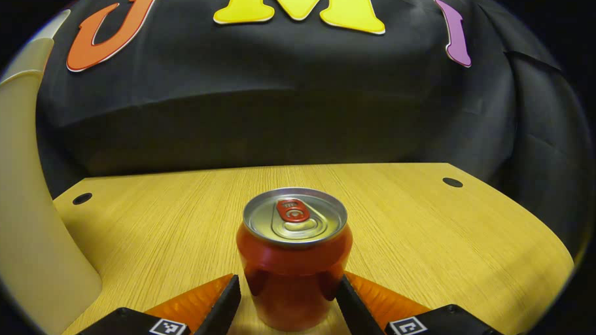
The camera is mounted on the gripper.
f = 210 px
<question>distance the surface at x=330, y=316 and the surface at x=185, y=137
A. 88.6 inches
B. 16.3 inches
C. 50.4 inches
D. 28.6 inches</question>
<answer>B</answer>
<question>If you measured from the camera, would the surface at x=185, y=137 or the surface at x=260, y=205 be closer?
A. the surface at x=260, y=205
B. the surface at x=185, y=137</question>
<answer>A</answer>
<question>If I'm looking through this camera, how far away is the surface at x=244, y=159?
A. 17.1 inches
B. 24.2 inches</question>
<answer>A</answer>
<question>Can you tell how far the surface at x=330, y=316 is from the camera?
A. 4.9 inches
B. 1.7 inches
C. 2.9 inches
D. 8.5 inches</question>
<answer>A</answer>
<question>Please report the distance between the lens and the surface at x=173, y=290.
A. 5.5 inches
B. 2.7 inches</question>
<answer>A</answer>
